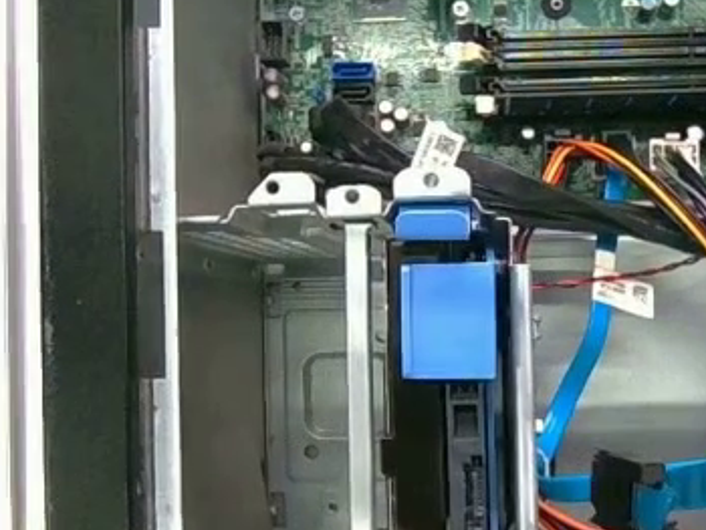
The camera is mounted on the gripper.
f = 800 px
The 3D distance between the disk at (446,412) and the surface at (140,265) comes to 75 mm.
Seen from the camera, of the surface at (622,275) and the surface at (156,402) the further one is the surface at (622,275).
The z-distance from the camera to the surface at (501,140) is 319 mm.
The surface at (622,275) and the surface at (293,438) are 155 mm apart.
